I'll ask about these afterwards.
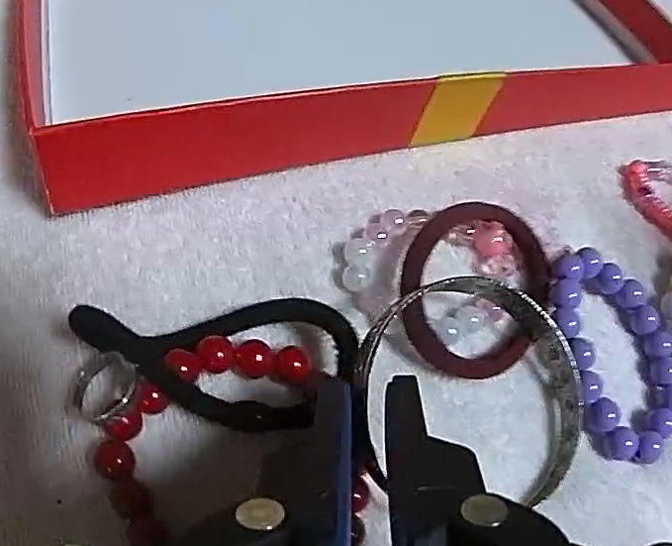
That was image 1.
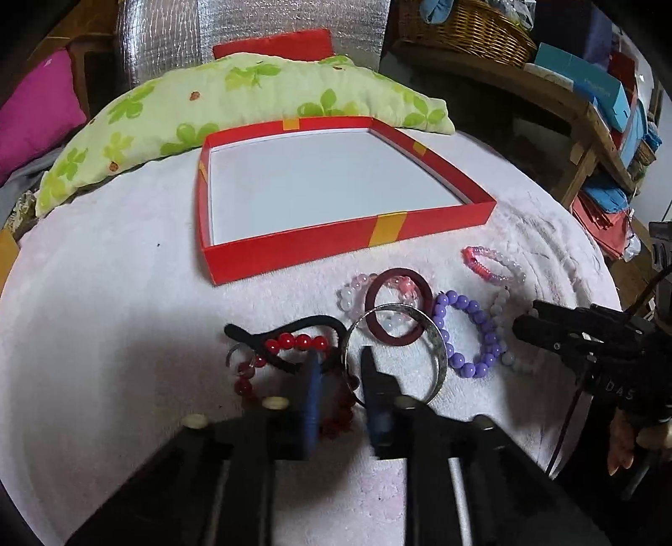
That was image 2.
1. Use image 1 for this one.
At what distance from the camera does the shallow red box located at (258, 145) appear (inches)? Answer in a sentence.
The camera is 6.6 inches from the shallow red box located at (258, 145).
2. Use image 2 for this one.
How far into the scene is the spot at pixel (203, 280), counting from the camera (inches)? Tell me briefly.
I'd estimate 6.4 inches.
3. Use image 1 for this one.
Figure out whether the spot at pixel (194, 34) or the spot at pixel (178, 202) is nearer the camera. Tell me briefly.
That's the spot at pixel (178, 202).
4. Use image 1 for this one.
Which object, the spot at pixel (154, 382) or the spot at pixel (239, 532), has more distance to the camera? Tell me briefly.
The spot at pixel (154, 382), by depth.
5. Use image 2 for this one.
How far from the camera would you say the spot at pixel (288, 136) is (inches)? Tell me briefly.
Somewhere near 12.8 inches.
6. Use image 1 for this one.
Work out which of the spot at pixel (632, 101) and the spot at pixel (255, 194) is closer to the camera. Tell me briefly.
The spot at pixel (255, 194) is in front.
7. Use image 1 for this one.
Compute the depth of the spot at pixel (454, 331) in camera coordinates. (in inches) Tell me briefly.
Estimated at 6.3 inches.
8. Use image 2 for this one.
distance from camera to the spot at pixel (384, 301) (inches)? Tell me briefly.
6.4 inches or so.
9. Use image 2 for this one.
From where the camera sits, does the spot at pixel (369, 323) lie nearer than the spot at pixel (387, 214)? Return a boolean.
True
